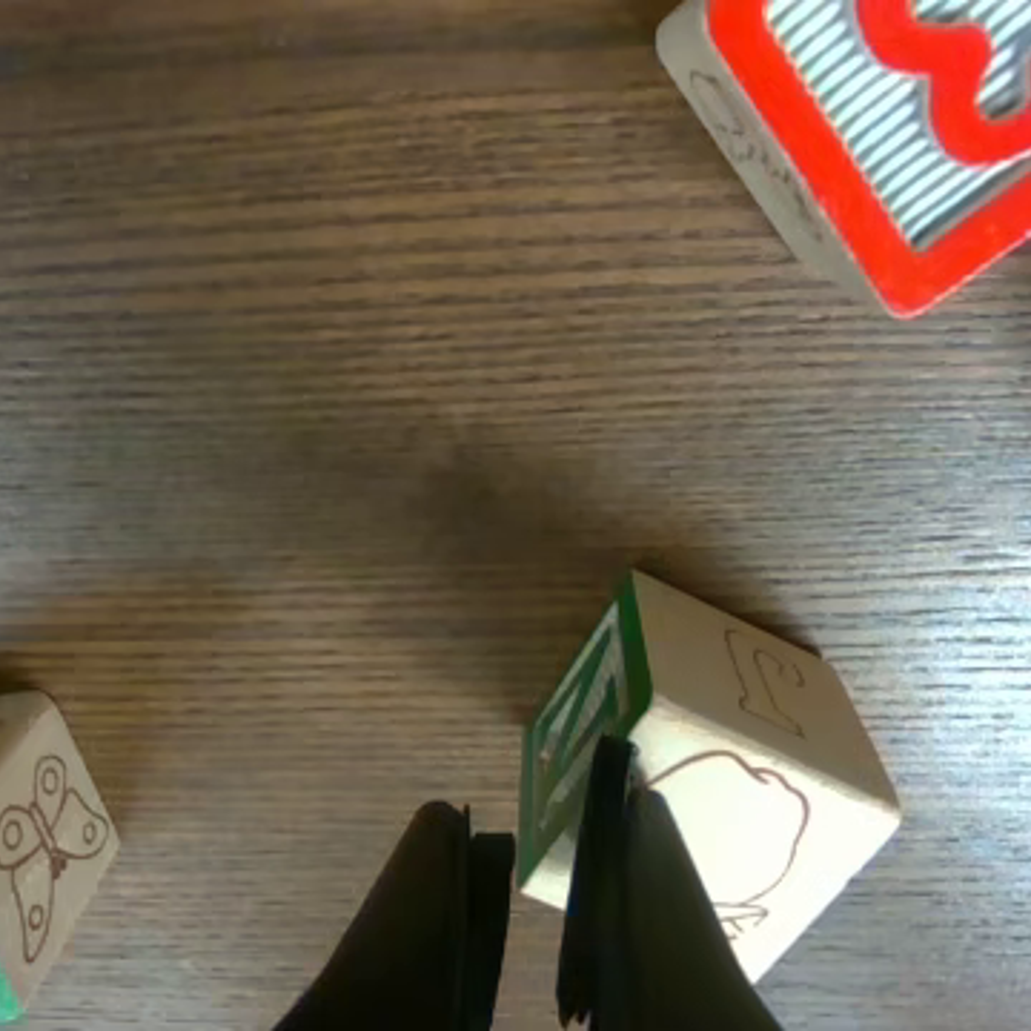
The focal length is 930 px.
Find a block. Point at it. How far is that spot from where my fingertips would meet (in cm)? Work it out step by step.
Where the fingertips would meet: pixel (476, 854), depth ~ 9.5 cm
Block: pixel (731, 711), depth ~ 10.0 cm
Ahead = object depth - fingertip depth = 10.0 - 9.5 = 0.5 cm
Right of the fingertips ~ 2.8 cm
Down from the fingertips ~ -1.3 cm
Straight-line distance = sqrt(ahead**2 + right**2 + down**2) = sqrt(0.5**2 + 2.8**2 + (-1.3)**2) = 3.1 cm
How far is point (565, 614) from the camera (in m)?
0.12
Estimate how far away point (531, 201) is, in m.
0.10
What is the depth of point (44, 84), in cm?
9.9
